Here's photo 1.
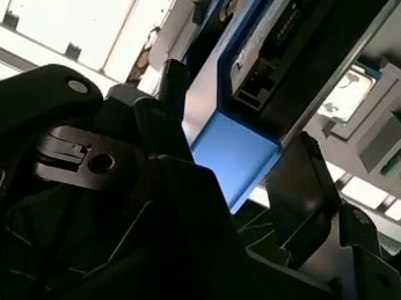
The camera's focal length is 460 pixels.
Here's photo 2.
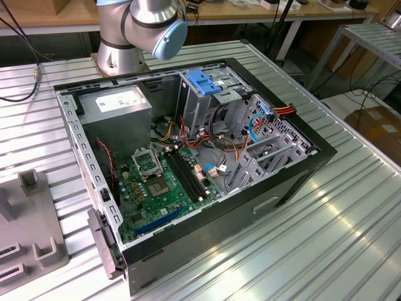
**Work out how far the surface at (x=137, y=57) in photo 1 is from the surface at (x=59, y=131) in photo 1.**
18.7 centimetres

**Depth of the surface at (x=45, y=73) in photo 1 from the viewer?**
10.5 centimetres

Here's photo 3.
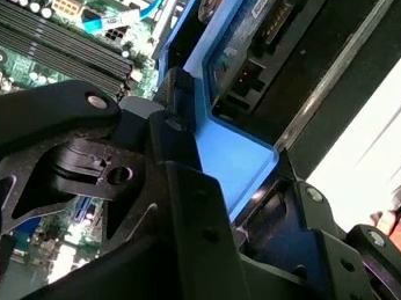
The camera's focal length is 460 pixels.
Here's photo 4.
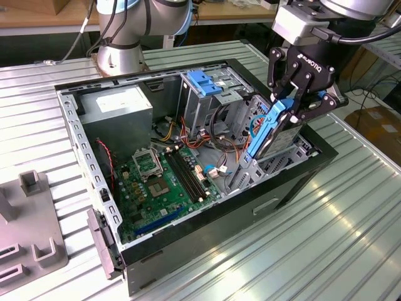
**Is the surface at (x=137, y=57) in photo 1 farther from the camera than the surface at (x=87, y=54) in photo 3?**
no

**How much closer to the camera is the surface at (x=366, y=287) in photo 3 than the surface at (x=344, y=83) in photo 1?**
16.9 centimetres

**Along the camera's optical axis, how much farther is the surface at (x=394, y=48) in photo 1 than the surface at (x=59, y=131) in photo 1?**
16.4 centimetres

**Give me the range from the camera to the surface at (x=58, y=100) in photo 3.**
10.1 centimetres

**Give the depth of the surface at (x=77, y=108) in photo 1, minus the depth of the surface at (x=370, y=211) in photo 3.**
-37.0 centimetres

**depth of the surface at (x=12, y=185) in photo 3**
8.9 centimetres

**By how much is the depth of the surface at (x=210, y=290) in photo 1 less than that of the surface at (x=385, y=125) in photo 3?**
35.3 centimetres

